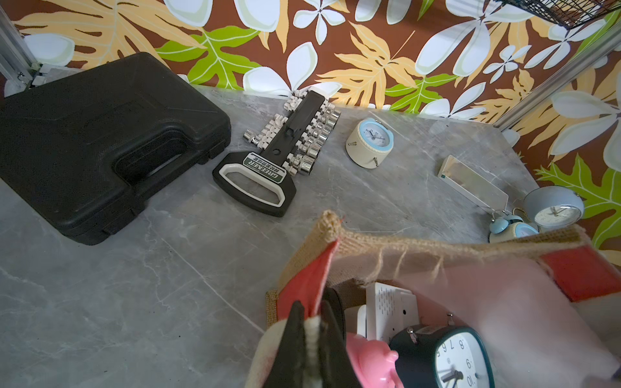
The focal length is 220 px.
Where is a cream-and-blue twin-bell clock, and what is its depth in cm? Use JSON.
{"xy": [369, 143], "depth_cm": 41.1}
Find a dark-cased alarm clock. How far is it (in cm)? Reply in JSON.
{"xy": [443, 354], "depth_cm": 19.3}
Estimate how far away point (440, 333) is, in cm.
20.2
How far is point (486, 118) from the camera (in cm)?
72.7
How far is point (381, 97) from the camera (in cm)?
57.7
